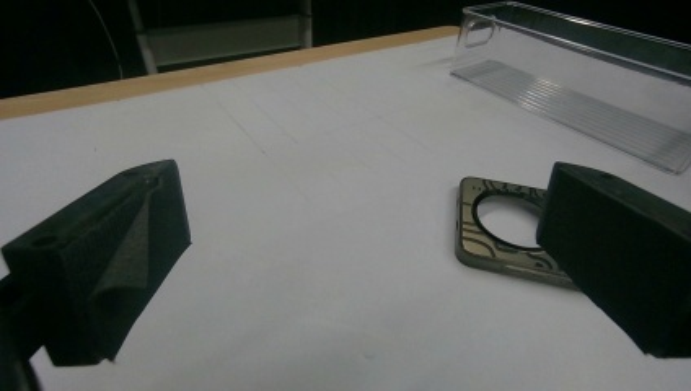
* **lens-to-phone case near (x=504, y=233) distance (centimeters):** 23.4
* **nearest pick (pixel (x=484, y=315), pixel (x=419, y=61)):** pixel (x=484, y=315)
* **depth of pixel (x=217, y=308) (centimeters):** 17.9
* **distance the phone case near (x=504, y=233) to pixel (x=419, y=61) (centimeters):** 32.4
* **farther of pixel (x=403, y=74) and pixel (x=282, y=228):** pixel (x=403, y=74)
* **line length pixel (x=403, y=74) to pixel (x=556, y=320) (centimeters):** 33.6
* **more distant of pixel (x=556, y=320) / pixel (x=38, y=103):** pixel (x=38, y=103)
* **true distance pixel (x=38, y=103) to pixel (x=282, y=228) (centimeters):** 33.2
